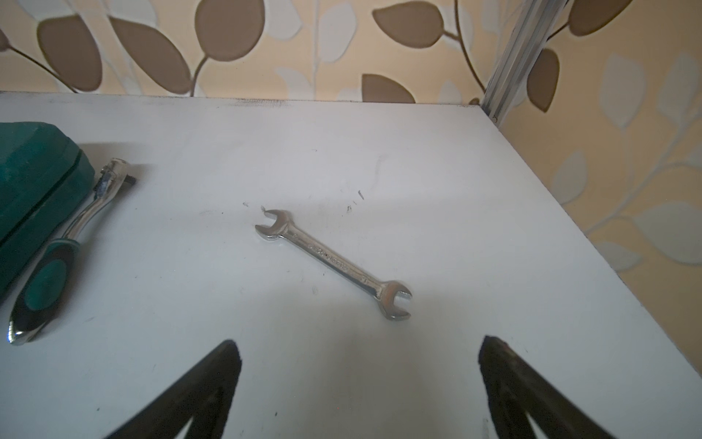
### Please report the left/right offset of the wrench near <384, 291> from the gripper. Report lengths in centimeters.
About 2.3 cm to the right, I think.

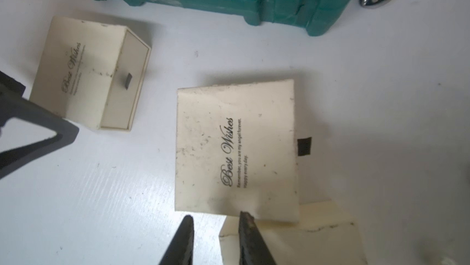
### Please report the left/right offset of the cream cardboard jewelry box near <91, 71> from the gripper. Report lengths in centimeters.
About 9.5 cm to the left, I think.

